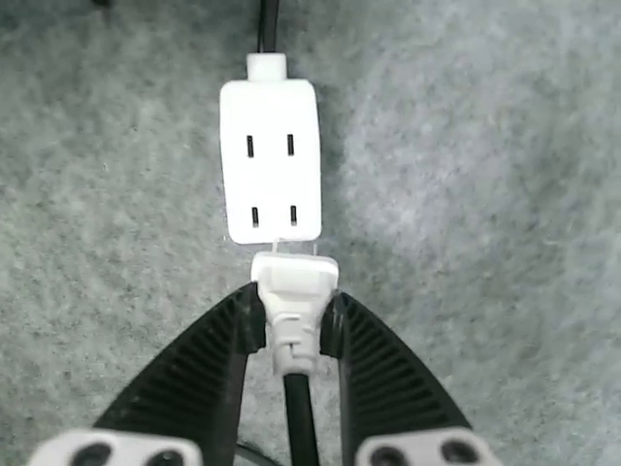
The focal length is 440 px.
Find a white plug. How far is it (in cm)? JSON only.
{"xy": [270, 149], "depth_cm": 13.2}
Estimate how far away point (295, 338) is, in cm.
12.2
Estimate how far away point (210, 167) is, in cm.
15.3
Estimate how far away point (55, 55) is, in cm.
13.6
